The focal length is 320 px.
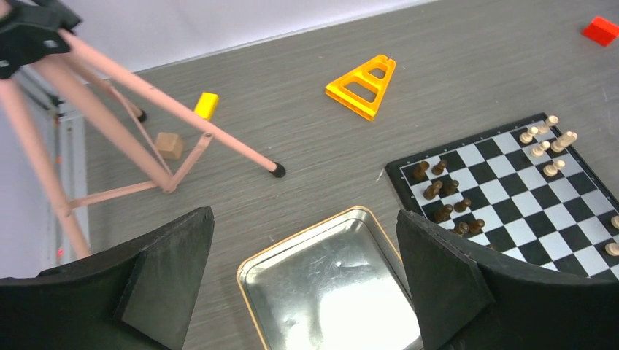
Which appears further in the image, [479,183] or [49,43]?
[479,183]

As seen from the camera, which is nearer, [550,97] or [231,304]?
[231,304]

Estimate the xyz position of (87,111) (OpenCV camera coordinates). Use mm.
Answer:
(-209, -60, 294)

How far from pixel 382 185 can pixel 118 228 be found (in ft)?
1.265

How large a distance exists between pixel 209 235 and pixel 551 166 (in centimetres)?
50.6

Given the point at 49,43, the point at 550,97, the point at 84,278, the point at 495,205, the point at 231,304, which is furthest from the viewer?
the point at 550,97

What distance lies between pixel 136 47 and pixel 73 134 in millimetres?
182

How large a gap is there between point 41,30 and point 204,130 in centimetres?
15.2

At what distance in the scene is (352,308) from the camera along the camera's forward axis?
0.400 meters

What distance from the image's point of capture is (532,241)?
42.0 cm

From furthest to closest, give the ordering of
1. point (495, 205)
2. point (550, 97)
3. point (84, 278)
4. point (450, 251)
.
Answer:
1. point (550, 97)
2. point (495, 205)
3. point (450, 251)
4. point (84, 278)

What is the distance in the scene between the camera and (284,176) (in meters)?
0.479

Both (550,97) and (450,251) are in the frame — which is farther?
(550,97)

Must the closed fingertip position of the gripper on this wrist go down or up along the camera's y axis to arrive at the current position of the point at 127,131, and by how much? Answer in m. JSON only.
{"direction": "up", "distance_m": 0.066}

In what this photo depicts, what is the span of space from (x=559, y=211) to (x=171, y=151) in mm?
562

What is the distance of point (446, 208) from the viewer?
1.321ft

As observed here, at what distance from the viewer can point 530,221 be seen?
431mm

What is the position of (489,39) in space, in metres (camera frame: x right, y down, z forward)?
(0.348, -0.264, 0.605)

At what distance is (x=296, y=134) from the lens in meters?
0.511

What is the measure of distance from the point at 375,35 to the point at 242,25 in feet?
0.828

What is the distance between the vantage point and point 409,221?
0.131m

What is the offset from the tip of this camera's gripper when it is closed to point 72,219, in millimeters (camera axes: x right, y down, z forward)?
(-233, 25, 162)

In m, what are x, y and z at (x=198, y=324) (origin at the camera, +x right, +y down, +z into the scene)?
(-0.138, 0.185, 0.391)

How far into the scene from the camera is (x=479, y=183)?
45.7 cm

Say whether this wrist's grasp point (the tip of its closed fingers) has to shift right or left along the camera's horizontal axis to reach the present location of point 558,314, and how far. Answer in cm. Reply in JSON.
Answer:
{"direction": "right", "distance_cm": 4.6}

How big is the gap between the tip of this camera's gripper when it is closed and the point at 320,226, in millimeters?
274

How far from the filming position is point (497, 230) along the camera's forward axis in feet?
1.400
